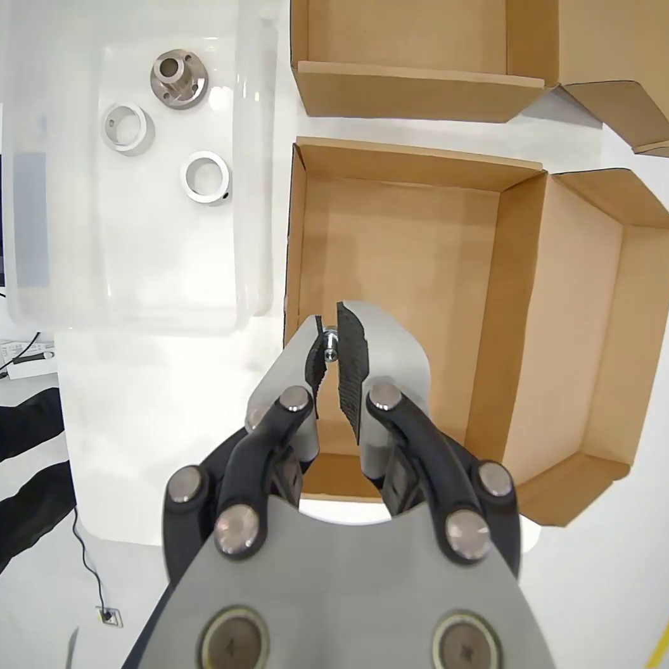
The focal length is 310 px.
Give your best guess for how wide the metal flange is. No need to be exact.

5 cm

